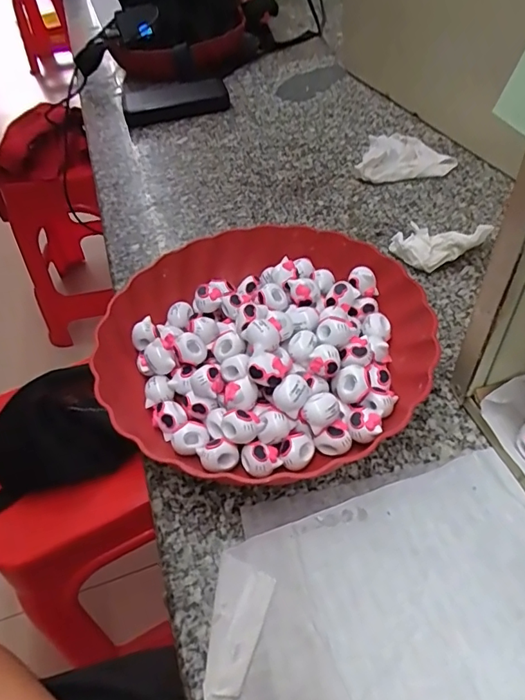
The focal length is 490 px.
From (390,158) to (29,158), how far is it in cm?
110.5

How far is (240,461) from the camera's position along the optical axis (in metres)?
0.33

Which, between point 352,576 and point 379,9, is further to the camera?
point 379,9

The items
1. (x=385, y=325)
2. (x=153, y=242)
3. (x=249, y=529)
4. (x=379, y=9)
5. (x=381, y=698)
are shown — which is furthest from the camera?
(x=379, y=9)

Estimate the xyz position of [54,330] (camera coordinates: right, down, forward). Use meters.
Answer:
(-0.696, -0.066, 1.648)

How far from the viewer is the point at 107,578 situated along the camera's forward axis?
1.04 m

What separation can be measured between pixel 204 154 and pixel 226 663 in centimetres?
61.6

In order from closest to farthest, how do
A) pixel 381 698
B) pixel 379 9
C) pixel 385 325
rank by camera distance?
pixel 381 698
pixel 385 325
pixel 379 9

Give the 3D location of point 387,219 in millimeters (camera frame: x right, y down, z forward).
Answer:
(136, -142, 538)

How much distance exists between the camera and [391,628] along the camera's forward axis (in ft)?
0.87

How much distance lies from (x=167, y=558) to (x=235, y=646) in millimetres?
67

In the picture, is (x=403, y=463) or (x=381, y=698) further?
(x=403, y=463)

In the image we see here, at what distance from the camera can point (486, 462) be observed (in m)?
0.32

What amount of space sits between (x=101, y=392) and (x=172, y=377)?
5.7 cm

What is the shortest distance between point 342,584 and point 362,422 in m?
0.10

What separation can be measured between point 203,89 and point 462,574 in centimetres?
78.7

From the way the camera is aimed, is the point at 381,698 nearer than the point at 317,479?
Yes

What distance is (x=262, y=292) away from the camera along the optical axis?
0.40 metres

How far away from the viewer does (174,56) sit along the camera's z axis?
848 mm

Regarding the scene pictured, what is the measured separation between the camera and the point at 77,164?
1.30 m

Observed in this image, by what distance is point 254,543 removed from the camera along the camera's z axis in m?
0.30

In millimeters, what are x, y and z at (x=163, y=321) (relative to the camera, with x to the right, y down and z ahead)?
(-85, -24, 421)

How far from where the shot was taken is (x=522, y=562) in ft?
0.93
